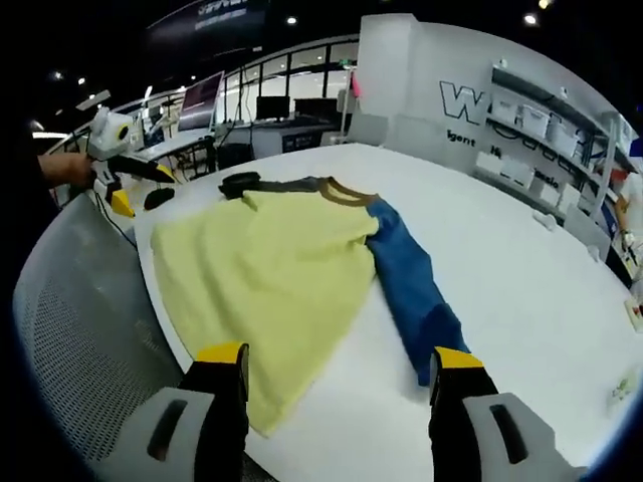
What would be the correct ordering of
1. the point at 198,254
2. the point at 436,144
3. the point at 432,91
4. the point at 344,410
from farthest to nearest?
1. the point at 432,91
2. the point at 436,144
3. the point at 198,254
4. the point at 344,410

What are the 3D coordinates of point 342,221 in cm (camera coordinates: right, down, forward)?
(1.5, -5.0, 35.9)

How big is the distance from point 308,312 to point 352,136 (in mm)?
2640

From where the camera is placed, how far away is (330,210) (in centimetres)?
39.2

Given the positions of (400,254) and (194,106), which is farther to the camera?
(194,106)

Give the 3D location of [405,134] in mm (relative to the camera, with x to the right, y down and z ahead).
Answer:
(531, -862, 1331)

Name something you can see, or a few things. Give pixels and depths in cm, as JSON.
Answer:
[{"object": "blue sleeve", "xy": [407, 291], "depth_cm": 23.3}]

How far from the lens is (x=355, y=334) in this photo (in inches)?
7.67

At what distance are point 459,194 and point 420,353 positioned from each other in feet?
1.939

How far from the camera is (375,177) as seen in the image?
59.8 centimetres

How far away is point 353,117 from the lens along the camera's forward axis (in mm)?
2273

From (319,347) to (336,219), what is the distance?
236 mm

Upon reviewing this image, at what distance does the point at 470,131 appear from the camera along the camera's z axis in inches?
71.29

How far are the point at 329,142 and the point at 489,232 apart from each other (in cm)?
221.3

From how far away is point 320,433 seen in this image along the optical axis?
0.384ft

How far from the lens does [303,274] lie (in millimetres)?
251

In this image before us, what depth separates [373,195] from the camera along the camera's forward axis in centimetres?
42.8

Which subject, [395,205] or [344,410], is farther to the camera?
[395,205]
